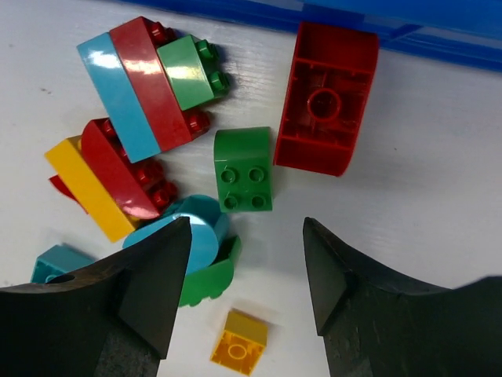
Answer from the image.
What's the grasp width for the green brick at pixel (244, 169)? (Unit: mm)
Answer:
Close to 32 mm.
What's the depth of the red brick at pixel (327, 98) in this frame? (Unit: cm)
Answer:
Somewhere near 12.5 cm.
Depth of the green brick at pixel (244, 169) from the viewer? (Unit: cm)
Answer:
The camera is 17.5 cm from the green brick at pixel (244, 169).
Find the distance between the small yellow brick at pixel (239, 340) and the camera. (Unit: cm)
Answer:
Roughly 21.3 cm.
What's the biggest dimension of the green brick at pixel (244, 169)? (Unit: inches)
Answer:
Approximately 1.9 in.
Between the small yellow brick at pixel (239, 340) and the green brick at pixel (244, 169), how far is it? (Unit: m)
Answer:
Straight line: 0.123 m.
